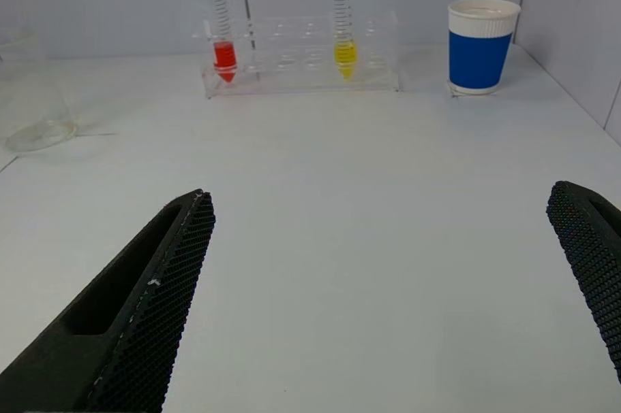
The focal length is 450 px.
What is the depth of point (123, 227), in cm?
34.8
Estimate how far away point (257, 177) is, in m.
0.398
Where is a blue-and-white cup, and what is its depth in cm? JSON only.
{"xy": [484, 64], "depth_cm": 49.3}
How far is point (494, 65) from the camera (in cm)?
49.6
